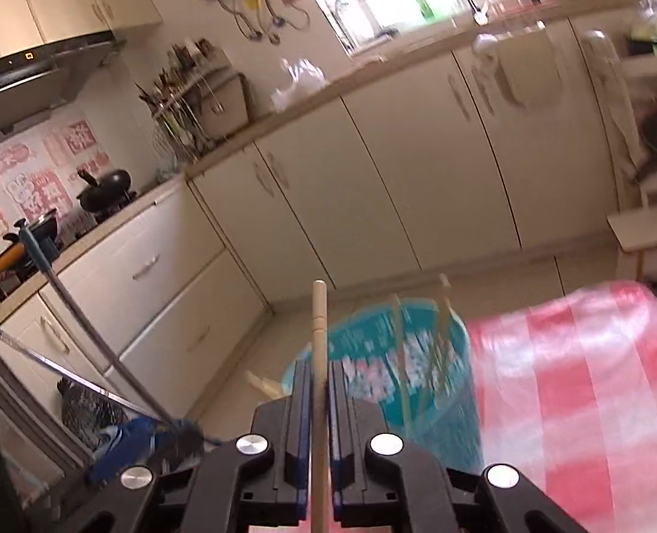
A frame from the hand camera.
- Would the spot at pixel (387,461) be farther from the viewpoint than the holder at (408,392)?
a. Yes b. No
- b
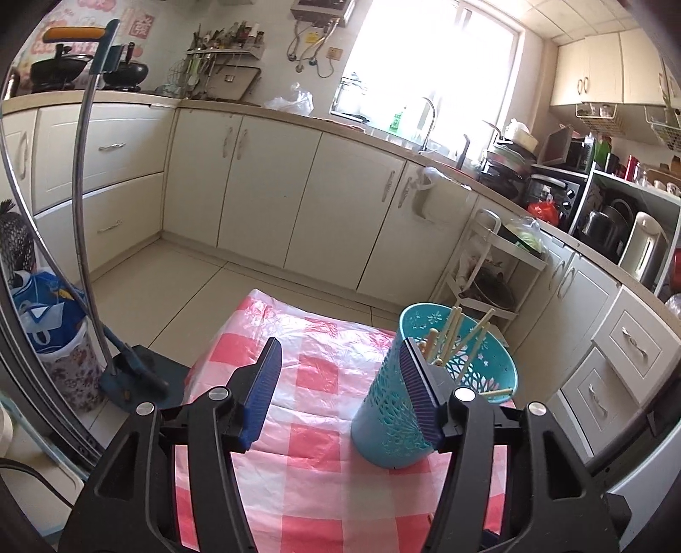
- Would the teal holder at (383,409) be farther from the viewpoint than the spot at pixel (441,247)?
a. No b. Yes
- a
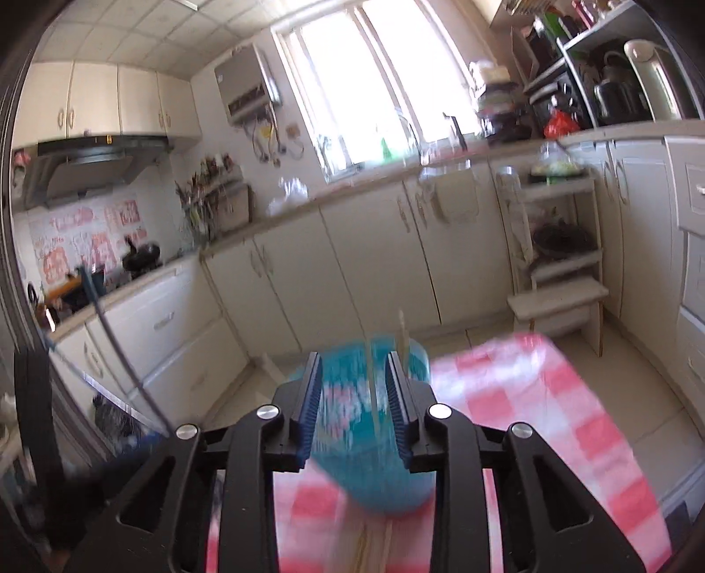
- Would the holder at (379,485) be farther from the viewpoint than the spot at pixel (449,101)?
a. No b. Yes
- a
